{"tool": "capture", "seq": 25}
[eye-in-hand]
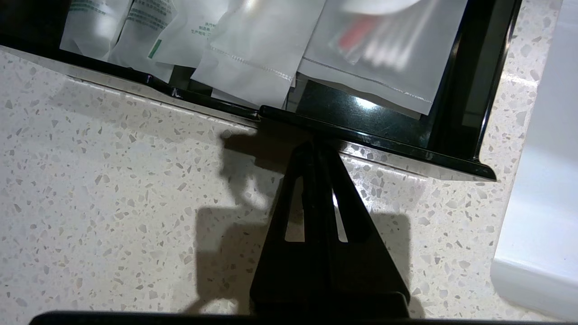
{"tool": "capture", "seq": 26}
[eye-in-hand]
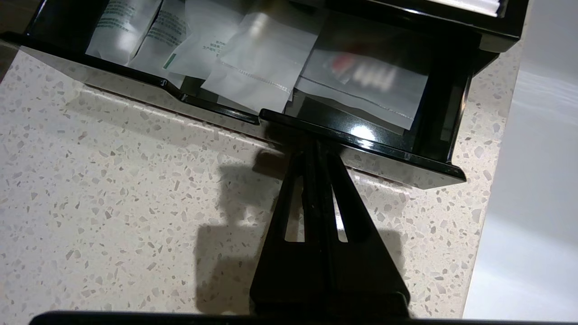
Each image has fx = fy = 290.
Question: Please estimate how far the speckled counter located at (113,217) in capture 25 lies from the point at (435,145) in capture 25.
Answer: 7.0 inches

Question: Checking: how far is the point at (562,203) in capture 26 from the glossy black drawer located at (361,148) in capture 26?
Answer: 12.1 inches

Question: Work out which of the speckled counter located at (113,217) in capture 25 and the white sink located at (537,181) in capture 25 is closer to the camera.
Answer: the speckled counter

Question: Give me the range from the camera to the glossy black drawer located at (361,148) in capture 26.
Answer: 4.7 inches

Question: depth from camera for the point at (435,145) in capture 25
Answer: 5.8 inches

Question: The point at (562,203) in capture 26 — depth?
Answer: 11.6 inches

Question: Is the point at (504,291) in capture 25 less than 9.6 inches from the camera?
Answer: yes

